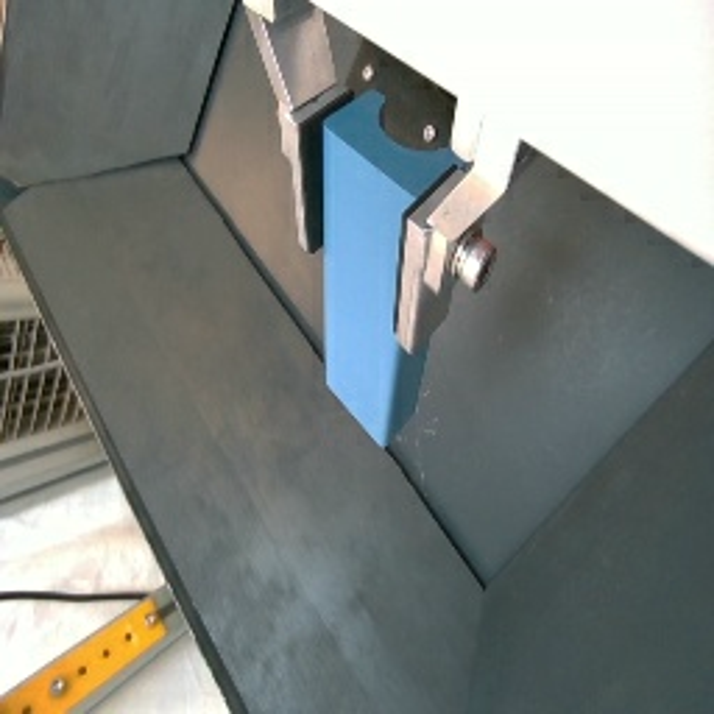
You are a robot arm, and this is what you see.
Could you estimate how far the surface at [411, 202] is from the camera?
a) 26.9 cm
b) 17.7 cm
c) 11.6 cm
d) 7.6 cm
c) 11.6 cm
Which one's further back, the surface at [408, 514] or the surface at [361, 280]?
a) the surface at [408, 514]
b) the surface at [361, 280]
a) the surface at [408, 514]
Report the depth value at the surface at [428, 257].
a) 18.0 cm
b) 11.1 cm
b) 11.1 cm
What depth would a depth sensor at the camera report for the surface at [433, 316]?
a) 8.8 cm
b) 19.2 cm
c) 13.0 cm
c) 13.0 cm
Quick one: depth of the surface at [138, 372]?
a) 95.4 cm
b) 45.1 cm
b) 45.1 cm
